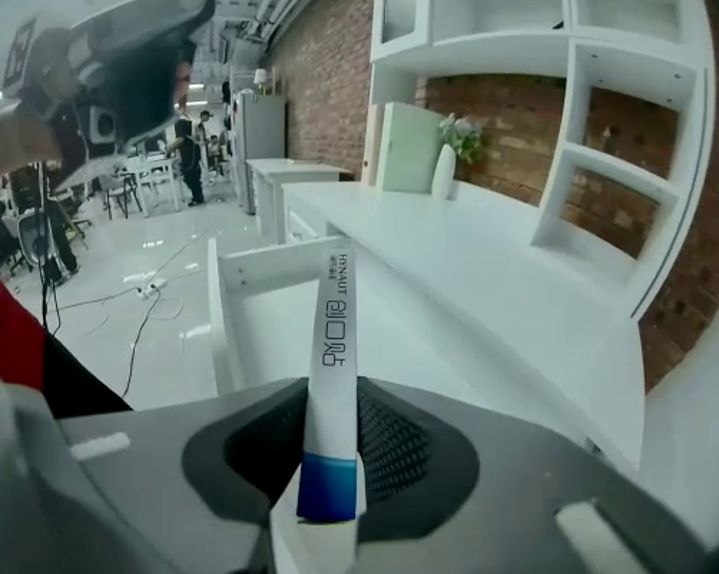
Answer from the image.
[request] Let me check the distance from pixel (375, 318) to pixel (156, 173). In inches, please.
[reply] 180.1 inches
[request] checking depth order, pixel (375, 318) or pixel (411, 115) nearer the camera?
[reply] pixel (375, 318)
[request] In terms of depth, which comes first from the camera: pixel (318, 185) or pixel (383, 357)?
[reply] pixel (383, 357)
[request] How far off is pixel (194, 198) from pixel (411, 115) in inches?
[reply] 150.7 inches
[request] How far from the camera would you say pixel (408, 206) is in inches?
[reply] 24.2 inches
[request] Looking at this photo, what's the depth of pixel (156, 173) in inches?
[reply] 99.6 inches
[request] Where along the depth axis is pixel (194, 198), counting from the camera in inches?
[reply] 113.2 inches
